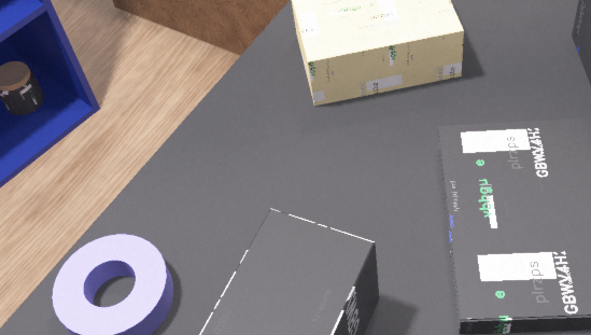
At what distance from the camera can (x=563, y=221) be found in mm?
480

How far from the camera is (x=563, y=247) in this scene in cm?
47.0

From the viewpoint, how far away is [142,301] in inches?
18.92

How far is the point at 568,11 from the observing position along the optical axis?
612mm

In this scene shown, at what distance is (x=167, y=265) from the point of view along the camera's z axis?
0.52m

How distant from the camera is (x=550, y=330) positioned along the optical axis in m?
0.46

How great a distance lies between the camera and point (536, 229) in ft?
1.57

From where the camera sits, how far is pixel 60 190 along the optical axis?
1694mm

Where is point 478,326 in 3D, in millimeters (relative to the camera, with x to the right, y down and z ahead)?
(104, 90, 455)

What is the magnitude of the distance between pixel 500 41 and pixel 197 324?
0.31 metres

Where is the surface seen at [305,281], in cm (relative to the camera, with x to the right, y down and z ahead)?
(0.5, 6.0, 42.2)

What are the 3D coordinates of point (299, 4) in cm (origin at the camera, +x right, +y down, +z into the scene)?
(0.3, -11.9, 58.1)

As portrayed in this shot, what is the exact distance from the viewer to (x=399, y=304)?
0.48 meters
